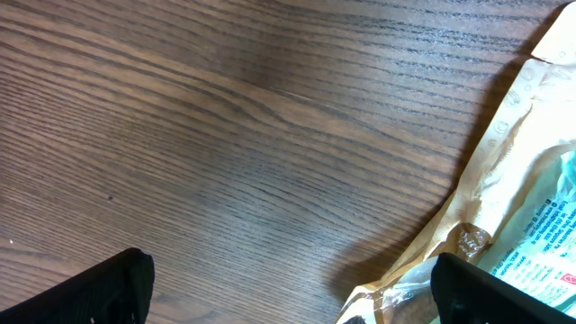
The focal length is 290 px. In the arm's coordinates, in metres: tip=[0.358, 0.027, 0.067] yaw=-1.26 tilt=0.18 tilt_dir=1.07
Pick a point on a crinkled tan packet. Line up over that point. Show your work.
Crinkled tan packet: at (531, 131)
Going straight down, the gripper lands at: (304, 181)
Offset right in the picture ≈ 0.107 m
Offset up in the picture ≈ 0.034 m
Picture right, in the arm's axes = (cos(yaw), sin(yaw)) = (cos(-1.26), sin(-1.26)) = (0.306, -0.952)
Picture up, in the arm's axes = (-sin(yaw), cos(yaw)) = (0.952, 0.306)
Move = offset right × picture right + offset up × picture up = 0.107 × (0.306, -0.952) + 0.034 × (0.952, 0.306) = (0.065, -0.091) m
Goal = tip + move = (0.358, 0.027) + (0.065, -0.091) = (0.423, -0.064) m
Distance to move = √(0.065² + (-0.091)²) = 0.112 m
Lined up before the move (within 0.02 m)? 0.112 ≥ 0.02, so no
